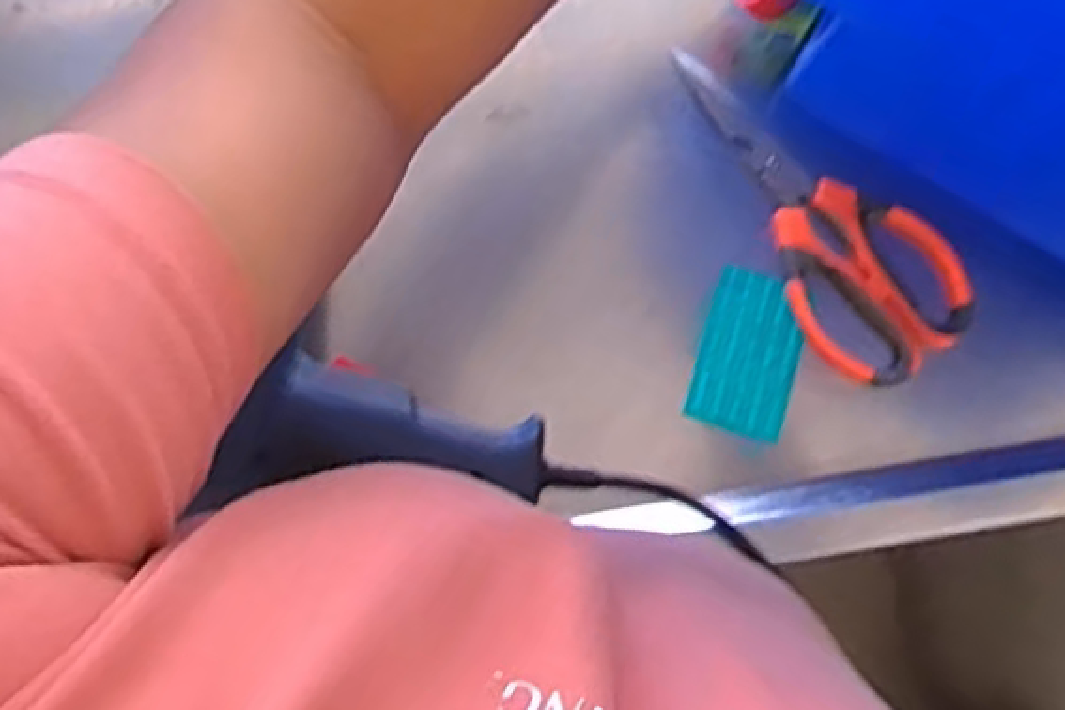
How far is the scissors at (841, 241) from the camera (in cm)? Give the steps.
Opposite edges: (681, 81), (974, 291)
Actual size across the line of sight ≈ 18.6 cm
Size in pixels = √((974 - 681)² + (291 - 81)²) = 360 px
Focal length ≈ 1110 px
Distance = focal length × actual size / size in pixels = 1110 × 18.6 / 360 = 57.4 cm
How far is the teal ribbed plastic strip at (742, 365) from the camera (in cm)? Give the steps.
Opposite edges: (769, 275), (728, 433)
Actual size across the line of sight ≈ 8.1 cm
Size in pixels = √((769 - 728)² + (433 - 275)²) = 163 px
Distance = focal length × actual size / size in pixels = 1110 × 8.1 / 163 = 55.2 cm
